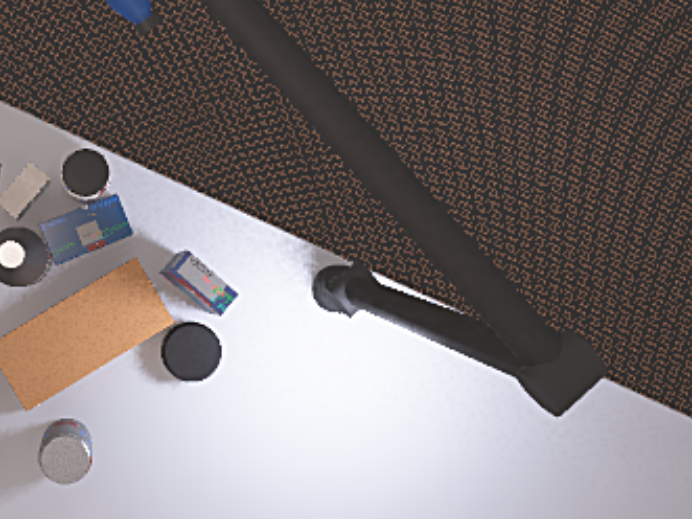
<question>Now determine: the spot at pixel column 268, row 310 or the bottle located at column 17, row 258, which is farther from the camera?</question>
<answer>spot at pixel column 268, row 310</answer>
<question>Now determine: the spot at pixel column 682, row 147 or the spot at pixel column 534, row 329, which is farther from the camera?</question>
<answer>spot at pixel column 682, row 147</answer>
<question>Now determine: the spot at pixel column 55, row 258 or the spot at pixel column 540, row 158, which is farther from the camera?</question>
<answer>spot at pixel column 540, row 158</answer>
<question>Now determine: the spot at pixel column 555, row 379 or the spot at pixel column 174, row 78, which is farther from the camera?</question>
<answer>spot at pixel column 174, row 78</answer>
